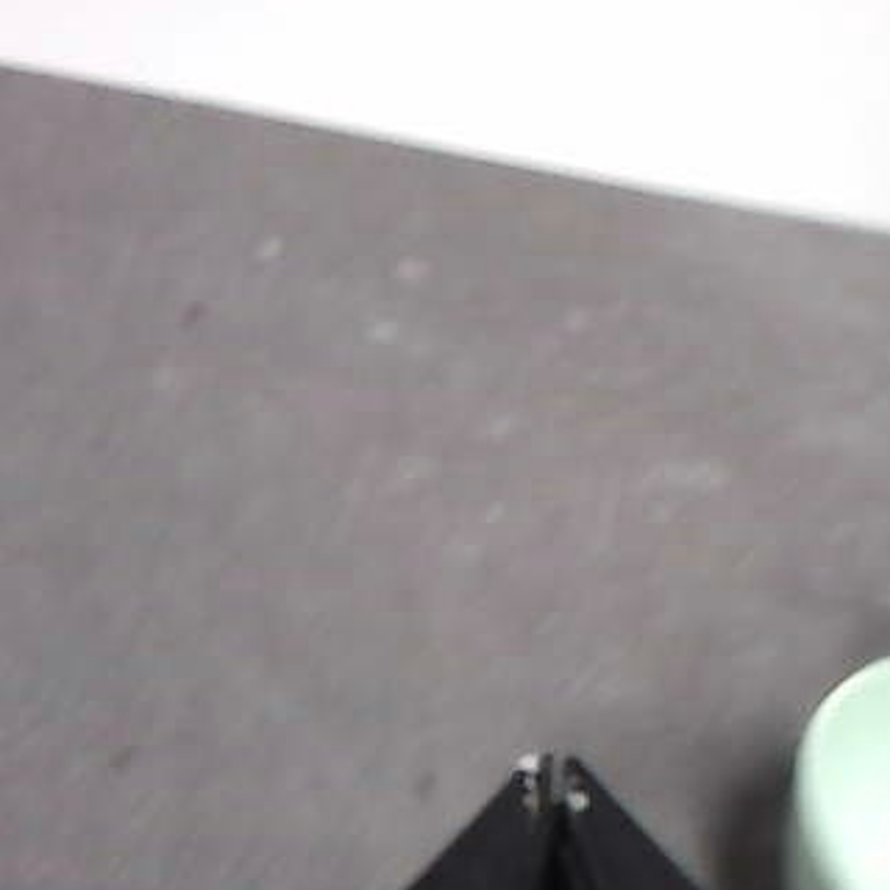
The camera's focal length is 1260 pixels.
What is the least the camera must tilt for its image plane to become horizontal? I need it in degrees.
61°.
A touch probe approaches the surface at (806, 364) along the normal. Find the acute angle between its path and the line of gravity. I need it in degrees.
0°.
